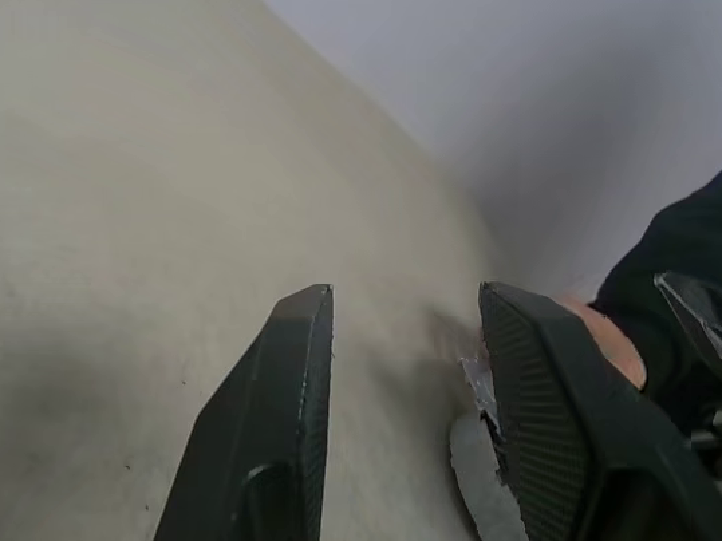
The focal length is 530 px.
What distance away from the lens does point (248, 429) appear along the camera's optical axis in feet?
0.212

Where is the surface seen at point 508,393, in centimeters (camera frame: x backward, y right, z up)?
(-9.3, 2.6, -2.1)

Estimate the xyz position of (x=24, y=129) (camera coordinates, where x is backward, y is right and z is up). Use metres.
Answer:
(-0.172, -0.113, 0.048)

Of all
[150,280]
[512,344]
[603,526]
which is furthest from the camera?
[150,280]

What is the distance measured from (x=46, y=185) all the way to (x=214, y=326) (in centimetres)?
7.2

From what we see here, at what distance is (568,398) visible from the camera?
0.217 feet

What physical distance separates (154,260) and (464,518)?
0.172 metres

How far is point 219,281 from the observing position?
0.204m

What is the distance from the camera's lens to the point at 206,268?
202 mm

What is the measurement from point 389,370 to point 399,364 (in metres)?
0.014

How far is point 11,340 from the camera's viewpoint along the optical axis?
127mm

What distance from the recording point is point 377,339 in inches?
10.82

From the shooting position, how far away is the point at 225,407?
0.224 feet

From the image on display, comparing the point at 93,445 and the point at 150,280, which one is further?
the point at 150,280

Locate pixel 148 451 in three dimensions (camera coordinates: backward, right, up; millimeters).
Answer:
(-137, -55, -47)

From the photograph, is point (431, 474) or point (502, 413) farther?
point (431, 474)

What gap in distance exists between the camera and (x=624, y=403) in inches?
2.58

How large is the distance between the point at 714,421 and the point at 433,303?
0.194 m

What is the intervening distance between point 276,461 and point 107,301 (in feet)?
0.385

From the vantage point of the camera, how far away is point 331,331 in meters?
0.100

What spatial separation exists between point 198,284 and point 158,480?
3.00 inches

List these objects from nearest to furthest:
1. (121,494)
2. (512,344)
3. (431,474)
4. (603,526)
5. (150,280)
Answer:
1. (603,526)
2. (512,344)
3. (121,494)
4. (150,280)
5. (431,474)

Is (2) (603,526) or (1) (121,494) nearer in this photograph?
(2) (603,526)
